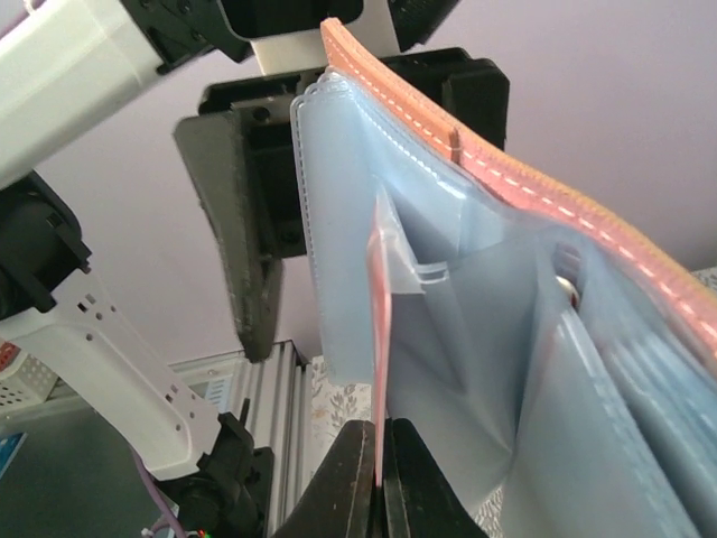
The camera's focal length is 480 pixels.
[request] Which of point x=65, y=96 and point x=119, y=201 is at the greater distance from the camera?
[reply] point x=119, y=201
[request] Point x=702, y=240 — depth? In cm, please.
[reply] roughly 73.3 cm
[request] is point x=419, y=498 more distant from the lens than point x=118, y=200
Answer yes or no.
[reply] no
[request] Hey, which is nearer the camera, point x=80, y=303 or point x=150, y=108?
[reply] point x=80, y=303
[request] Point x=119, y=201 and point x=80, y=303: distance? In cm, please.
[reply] roughly 33.4 cm
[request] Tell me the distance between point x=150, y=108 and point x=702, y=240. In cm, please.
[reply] roughly 82.2 cm
